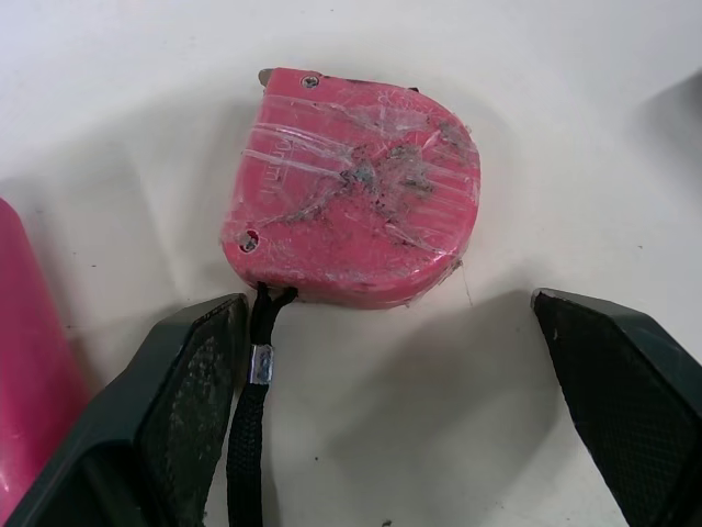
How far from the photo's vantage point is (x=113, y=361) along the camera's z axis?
0.327 feet

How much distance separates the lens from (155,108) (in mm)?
125

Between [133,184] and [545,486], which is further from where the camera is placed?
[133,184]

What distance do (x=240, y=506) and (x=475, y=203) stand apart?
0.080m

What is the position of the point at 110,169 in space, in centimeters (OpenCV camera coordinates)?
(-6.8, -2.8, 11.8)

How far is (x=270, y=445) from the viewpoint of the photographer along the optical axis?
9.4cm

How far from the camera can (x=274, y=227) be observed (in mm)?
92

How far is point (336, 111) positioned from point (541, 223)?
0.060m

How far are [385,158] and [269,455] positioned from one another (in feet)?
0.231

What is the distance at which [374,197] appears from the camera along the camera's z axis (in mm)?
95

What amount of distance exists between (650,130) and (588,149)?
2.1cm

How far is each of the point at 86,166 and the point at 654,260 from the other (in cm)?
15.5

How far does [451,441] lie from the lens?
95mm

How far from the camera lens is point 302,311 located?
0.106 meters

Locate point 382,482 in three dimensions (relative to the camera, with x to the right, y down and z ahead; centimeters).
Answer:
(0.6, 4.6, 9.2)

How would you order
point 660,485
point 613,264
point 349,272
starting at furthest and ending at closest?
point 613,264, point 349,272, point 660,485

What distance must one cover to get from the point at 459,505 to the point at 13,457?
3.36 inches

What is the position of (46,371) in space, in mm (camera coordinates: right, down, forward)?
(-62, 21, 85)

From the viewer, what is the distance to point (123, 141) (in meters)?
0.122

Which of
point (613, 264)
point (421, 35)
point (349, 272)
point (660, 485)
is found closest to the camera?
point (660, 485)

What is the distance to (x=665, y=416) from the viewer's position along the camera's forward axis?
6.1 centimetres

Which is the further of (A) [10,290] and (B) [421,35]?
(B) [421,35]
